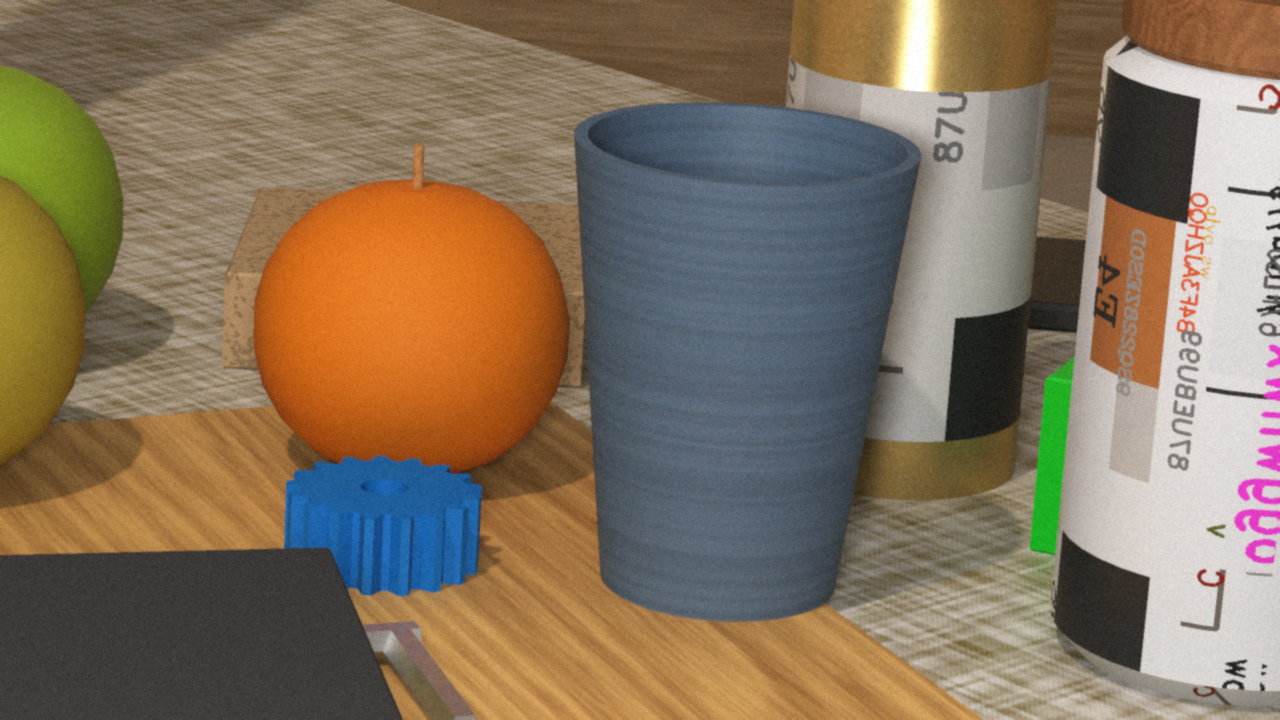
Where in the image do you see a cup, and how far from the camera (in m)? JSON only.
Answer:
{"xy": [733, 344], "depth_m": 0.772}

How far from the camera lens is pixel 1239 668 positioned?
76.7 cm

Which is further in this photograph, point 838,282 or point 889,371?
point 889,371

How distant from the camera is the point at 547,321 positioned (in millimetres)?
858

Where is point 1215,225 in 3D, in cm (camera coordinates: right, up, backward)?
(11.7, 2.7, -74.3)

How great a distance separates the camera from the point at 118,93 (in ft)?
4.116

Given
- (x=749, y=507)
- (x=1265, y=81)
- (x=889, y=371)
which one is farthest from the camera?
(x=889, y=371)

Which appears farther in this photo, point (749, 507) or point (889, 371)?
point (889, 371)

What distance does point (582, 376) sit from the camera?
3.192ft

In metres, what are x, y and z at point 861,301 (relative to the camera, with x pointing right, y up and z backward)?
(0.047, 0.012, -0.780)

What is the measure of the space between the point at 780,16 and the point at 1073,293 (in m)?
3.017

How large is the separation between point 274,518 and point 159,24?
1.815ft

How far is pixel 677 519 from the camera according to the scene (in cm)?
79.1

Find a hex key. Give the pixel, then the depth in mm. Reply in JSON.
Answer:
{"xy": [417, 669], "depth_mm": 743}

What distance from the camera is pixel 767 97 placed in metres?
4.073

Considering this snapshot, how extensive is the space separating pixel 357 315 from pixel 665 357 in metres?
0.094

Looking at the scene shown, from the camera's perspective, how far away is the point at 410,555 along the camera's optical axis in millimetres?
801

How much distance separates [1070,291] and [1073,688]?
11.35 inches

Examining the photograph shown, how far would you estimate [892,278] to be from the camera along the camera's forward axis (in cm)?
79.1
